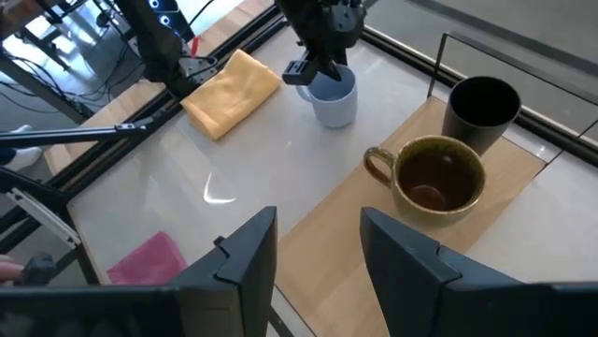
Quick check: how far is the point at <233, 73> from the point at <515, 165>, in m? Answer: Roughly 0.574 m.
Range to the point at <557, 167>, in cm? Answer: The depth is 47.7 cm.
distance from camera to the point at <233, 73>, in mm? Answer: About 695 mm.
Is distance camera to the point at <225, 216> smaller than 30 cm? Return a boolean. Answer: false
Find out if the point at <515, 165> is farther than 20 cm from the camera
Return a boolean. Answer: true
